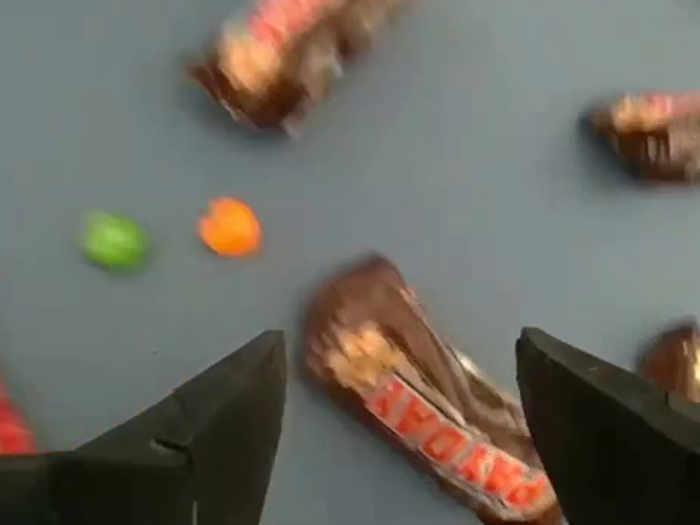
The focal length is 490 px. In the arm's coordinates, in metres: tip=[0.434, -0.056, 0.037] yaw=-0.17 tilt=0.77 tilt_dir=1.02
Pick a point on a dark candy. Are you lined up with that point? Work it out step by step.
Dark candy: at (419, 388)
Where the gripper would land if it went straight down: (369, 362)
Gap right in the image ≈ 0.014 m
Gap up in the image ≈ -0.006 m
Image right, in the arm's axes = (cos(yaw), sin(yaw)) = (cos(-0.17), sin(-0.17)) = (0.986, -0.169)
Image up, in the arm's axes = (-sin(yaw), cos(yaw)) = (0.169, 0.986)
Move = gap right × image right + gap up × image up = 0.014 × (0.986, -0.169) + (-0.006) × (0.169, 0.986) = (0.013, -0.008) m
Target = tip + move = (0.434, -0.056) + (0.013, -0.008) = (0.447, -0.064) m
Length of the move = √(0.013² + (-0.008)²) = 0.015 m
Lined up (within 0.02 m)? 0.015 < 0.02, so yes
